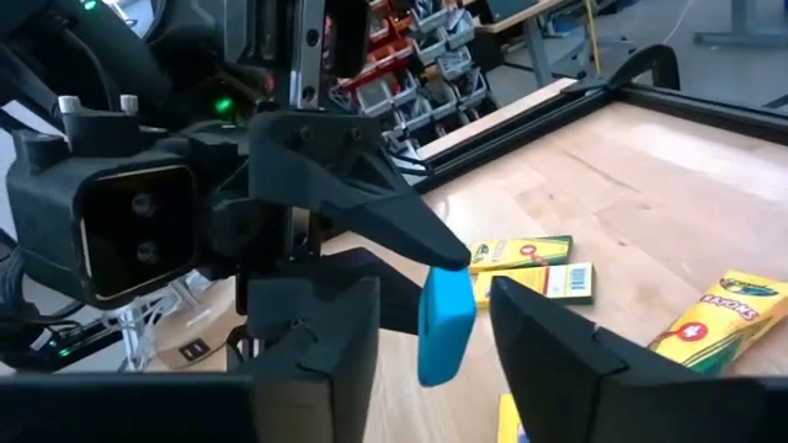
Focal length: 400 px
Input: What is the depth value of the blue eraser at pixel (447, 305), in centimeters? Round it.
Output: 10 cm
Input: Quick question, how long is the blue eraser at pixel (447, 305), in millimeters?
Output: 30 mm
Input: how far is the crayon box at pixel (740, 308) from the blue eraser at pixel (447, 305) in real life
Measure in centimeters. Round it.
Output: 22 cm
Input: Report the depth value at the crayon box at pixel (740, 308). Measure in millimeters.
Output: 223 mm
